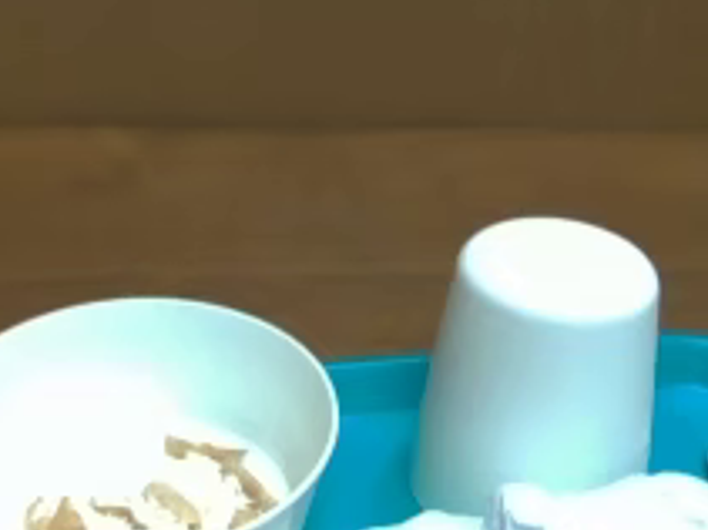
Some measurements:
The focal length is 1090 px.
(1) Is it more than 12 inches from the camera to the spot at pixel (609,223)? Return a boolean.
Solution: true
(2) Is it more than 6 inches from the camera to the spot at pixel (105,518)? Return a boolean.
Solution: true
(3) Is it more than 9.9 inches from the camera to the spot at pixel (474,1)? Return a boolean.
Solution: true
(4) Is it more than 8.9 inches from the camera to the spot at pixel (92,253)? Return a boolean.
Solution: true
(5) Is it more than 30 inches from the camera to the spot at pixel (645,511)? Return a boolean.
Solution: false
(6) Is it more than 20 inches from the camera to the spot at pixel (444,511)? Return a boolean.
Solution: false
